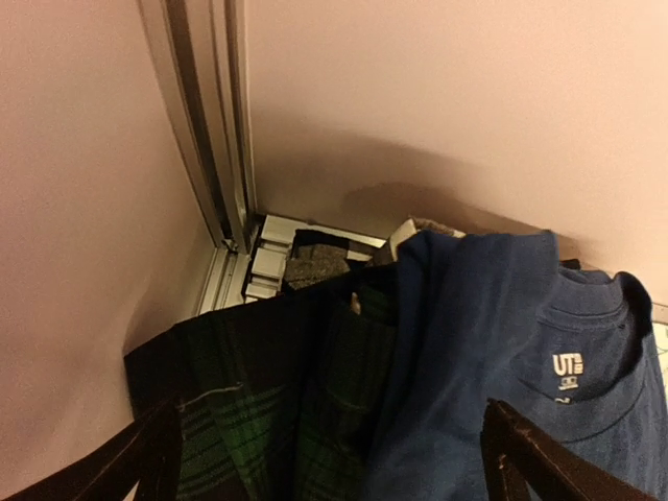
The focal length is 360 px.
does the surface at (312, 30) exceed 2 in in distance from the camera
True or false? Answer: True.
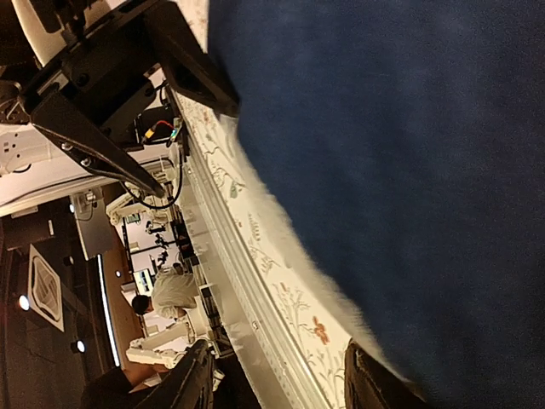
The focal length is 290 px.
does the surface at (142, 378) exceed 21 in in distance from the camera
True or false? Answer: True.
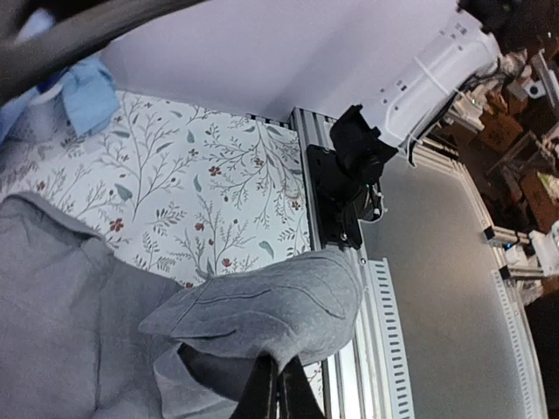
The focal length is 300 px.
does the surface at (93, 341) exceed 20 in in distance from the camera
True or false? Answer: False.
